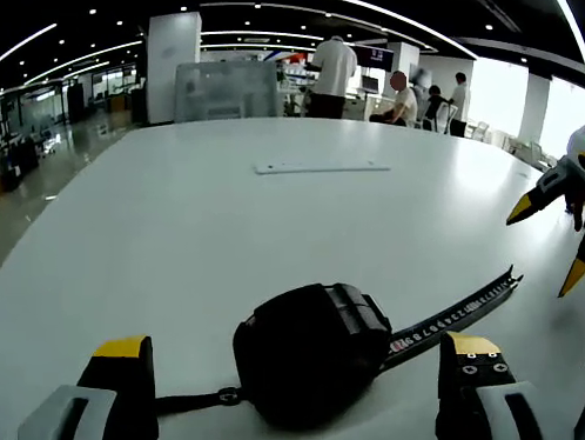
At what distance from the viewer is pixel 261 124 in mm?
813

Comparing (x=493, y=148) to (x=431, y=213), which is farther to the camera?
(x=493, y=148)

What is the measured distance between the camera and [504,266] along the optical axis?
24.5 cm

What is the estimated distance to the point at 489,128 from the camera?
3.876 m

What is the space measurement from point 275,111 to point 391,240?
0.918m

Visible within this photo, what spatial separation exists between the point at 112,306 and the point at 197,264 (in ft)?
0.327

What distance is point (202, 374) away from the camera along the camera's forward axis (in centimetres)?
14.2

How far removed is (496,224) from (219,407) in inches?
19.03

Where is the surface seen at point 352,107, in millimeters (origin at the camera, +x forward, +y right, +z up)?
(3466, 905, 1720)

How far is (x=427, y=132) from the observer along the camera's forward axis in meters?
1.084

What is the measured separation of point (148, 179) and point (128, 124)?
200.25 inches

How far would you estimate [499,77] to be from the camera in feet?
10.895

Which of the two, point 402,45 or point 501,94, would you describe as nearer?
point 501,94

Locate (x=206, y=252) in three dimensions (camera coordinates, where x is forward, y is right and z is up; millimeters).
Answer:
(252, -92, -34)

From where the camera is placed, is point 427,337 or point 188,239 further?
point 188,239

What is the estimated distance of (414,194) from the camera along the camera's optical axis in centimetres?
41.0

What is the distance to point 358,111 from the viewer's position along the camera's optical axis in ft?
11.506
